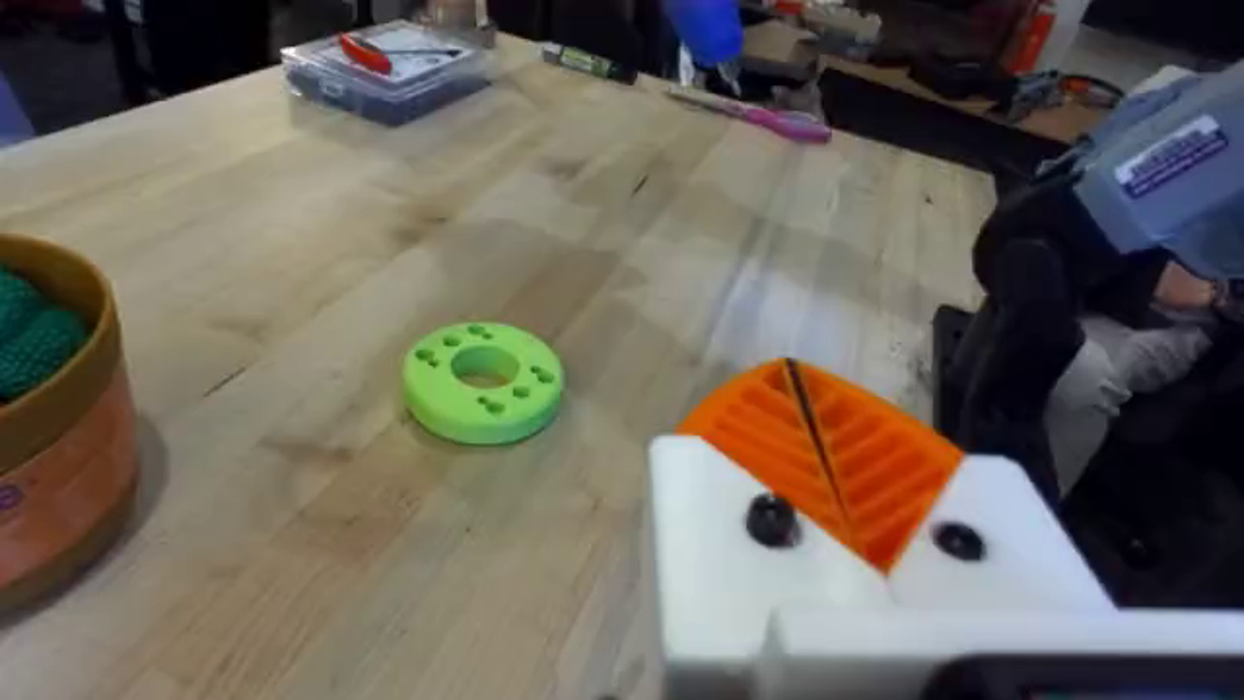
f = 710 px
Input: If I'm looking through this camera, how far away is the orange-brown bucket at <67, 426> (inches)? No need to be exact. Return JSON.
Output: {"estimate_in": 10}
Input: is the green disc at <481, 370> thinner than 2 inches across
Return JSON.
Output: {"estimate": false}
